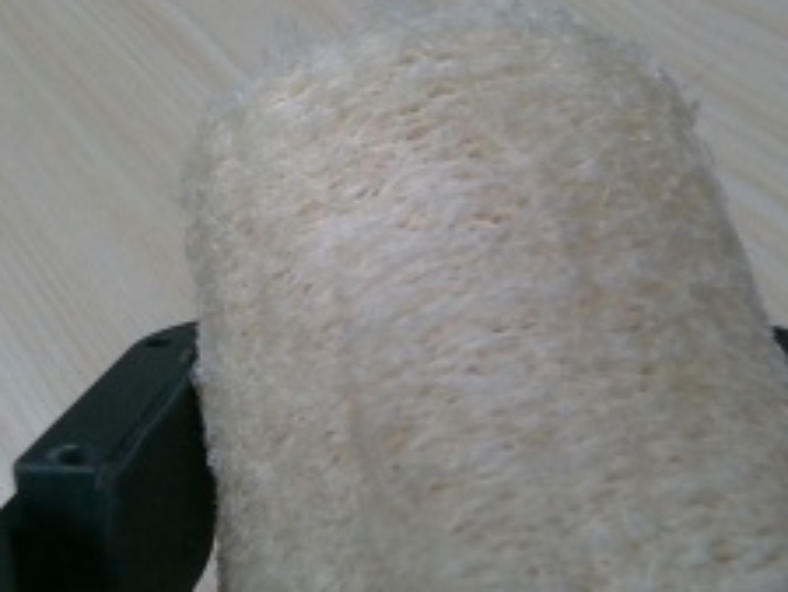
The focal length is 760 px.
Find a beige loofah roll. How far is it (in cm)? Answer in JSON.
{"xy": [537, 548], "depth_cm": 5.6}
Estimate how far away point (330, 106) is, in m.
0.07
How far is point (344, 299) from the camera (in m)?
0.07
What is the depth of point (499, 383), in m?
0.06
